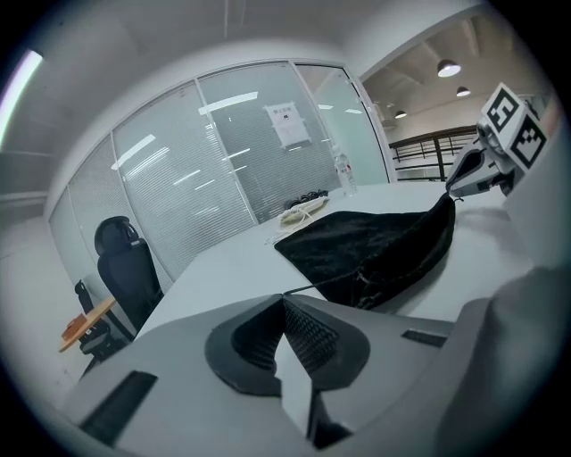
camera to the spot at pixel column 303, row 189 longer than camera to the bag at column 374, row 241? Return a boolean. true
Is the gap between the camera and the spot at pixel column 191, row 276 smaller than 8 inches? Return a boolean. false
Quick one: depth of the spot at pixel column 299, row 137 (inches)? 48.2
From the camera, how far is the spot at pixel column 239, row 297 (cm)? 22.9
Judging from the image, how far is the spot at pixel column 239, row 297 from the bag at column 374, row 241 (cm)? 26.7
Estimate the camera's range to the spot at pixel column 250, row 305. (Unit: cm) 8.6
